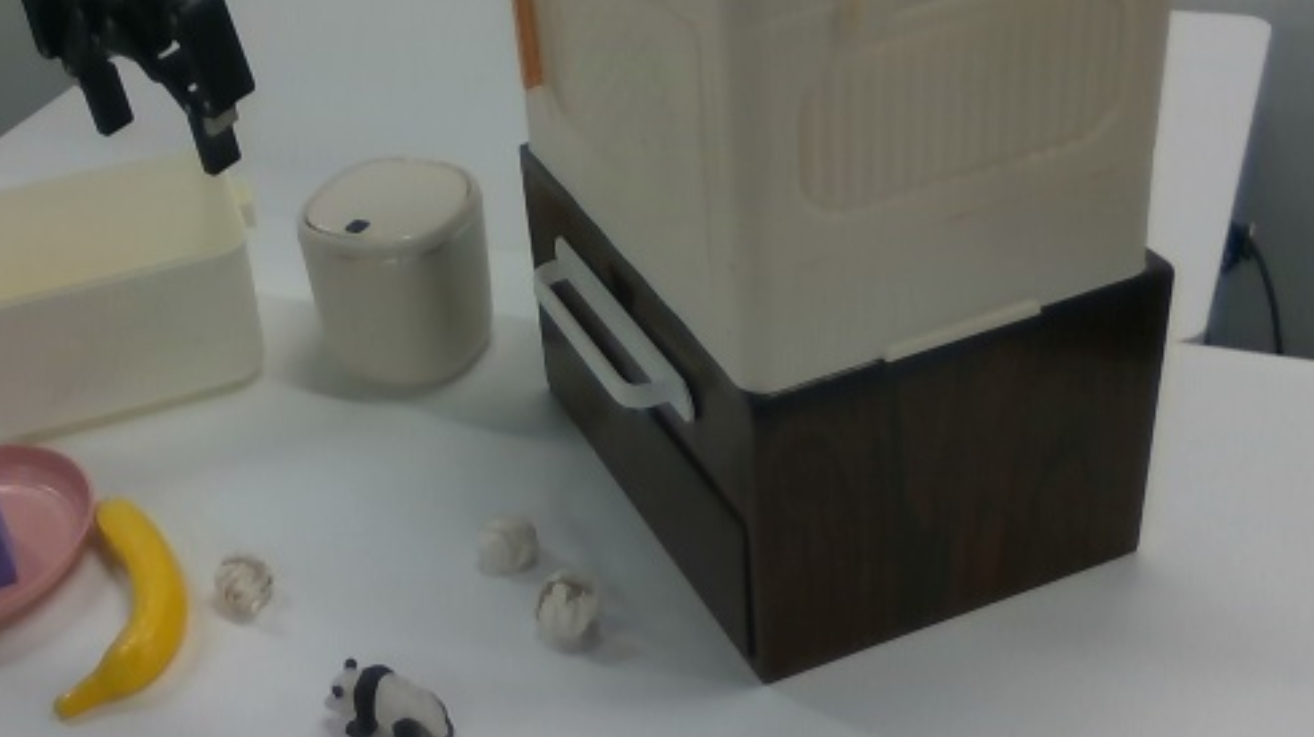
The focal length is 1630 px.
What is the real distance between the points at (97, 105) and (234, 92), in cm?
12.1
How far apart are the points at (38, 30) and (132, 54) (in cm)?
9.1
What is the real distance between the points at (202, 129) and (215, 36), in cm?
5.7
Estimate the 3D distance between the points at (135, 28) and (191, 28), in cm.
4.6
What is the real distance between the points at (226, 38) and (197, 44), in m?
0.018
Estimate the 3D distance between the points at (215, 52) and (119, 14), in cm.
5.7
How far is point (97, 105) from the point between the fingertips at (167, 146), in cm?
4.8
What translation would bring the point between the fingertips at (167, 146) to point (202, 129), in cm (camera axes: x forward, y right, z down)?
-5.0, 2.7, -0.3
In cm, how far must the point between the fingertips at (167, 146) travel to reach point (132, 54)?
7.6
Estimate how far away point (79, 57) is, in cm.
86.9
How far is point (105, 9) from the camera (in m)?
0.831
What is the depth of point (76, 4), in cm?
83.6
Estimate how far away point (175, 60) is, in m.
0.827
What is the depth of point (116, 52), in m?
0.850
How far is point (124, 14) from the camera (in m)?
0.822
